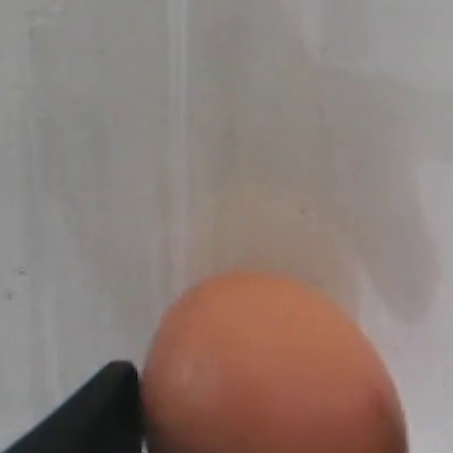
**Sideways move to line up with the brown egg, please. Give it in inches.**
0.2in left

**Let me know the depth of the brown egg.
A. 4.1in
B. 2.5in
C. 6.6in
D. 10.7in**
A

